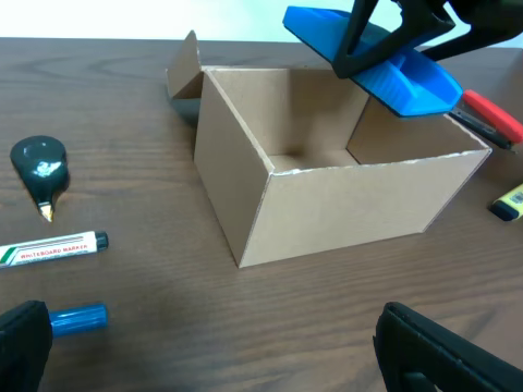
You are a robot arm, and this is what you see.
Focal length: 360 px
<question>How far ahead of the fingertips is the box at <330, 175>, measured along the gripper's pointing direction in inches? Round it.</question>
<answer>5 in.</answer>
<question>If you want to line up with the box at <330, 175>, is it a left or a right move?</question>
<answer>Right.</answer>
